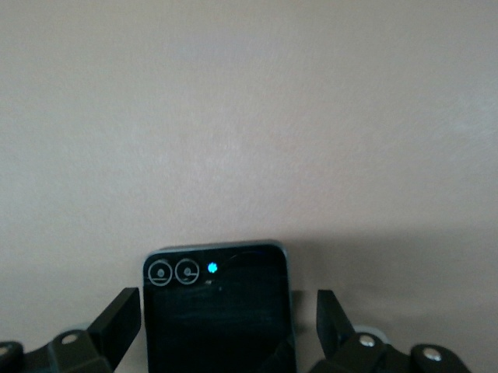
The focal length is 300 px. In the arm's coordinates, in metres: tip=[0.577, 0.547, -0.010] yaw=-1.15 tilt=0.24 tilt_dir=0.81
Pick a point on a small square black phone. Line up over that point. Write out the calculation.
Small square black phone: pixel (219, 311)
Going straight down, the gripper lands at: (231, 297)
Gap right in the picture ~ -0.002 m
Gap up in the picture ~ -0.001 m
Picture right, in the arm's axes = (cos(yaw), sin(yaw)) = (cos(-1.15), sin(-1.15)) = (0.408, -0.913)
Picture up, in the arm's axes = (-sin(yaw), cos(yaw)) = (0.913, 0.408)
Move = gap right * picture right + gap up * picture up = -0.002 * (0.408, -0.913) + (-0.001) * (0.913, 0.408) = (-0.002, 0.001) m
New position = tip + move = (0.577, 0.547) + (-0.002, 0.001) = (0.575, 0.548) m
Distance to move = sqrt((-0.002)**2 + 0.001**2) = 0.002 m
Lined up before moving (within 0.02 m)? 0.002 < 0.02, so yes
